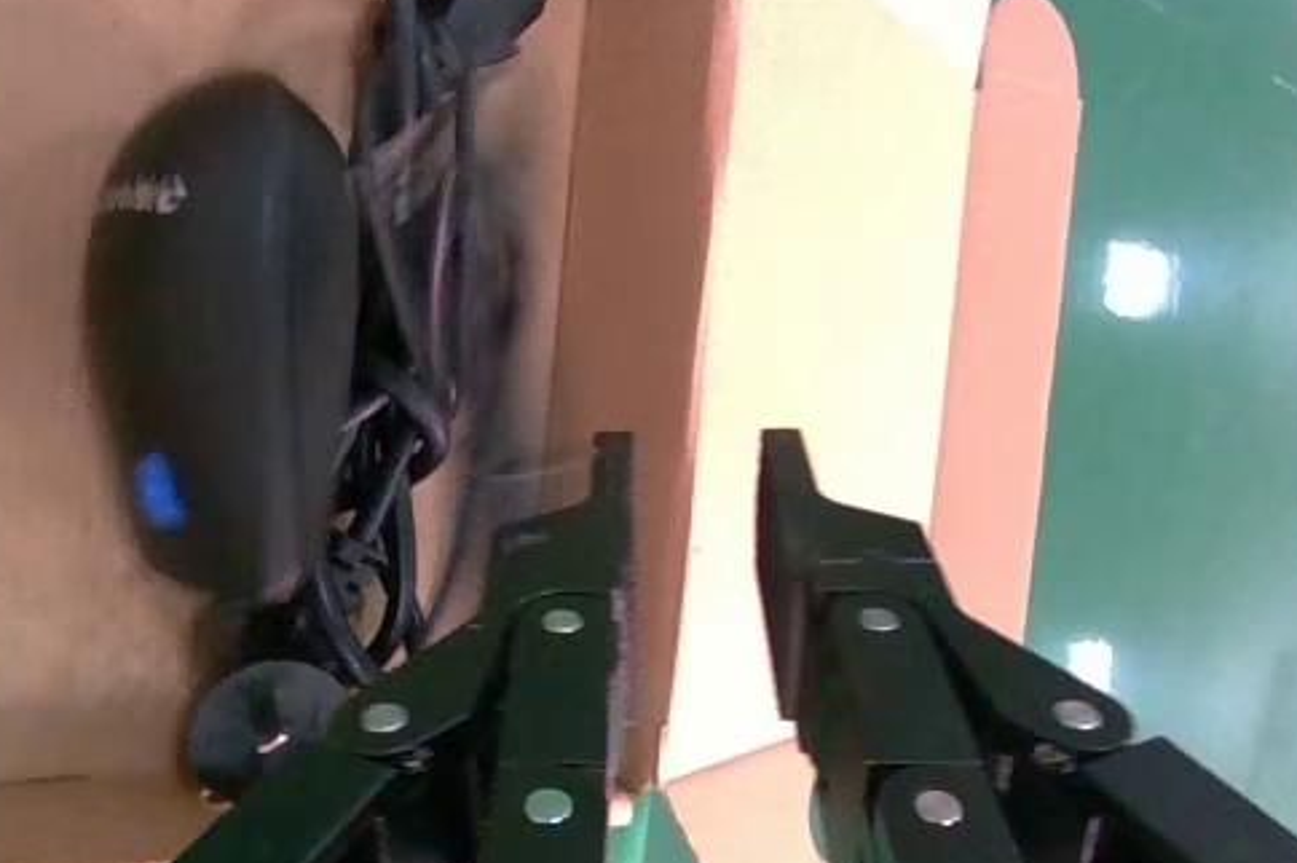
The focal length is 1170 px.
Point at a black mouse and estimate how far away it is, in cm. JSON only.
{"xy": [221, 277], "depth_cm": 20.6}
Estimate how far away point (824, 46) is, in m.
0.360
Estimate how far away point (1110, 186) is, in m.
0.472
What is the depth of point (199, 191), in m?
0.204
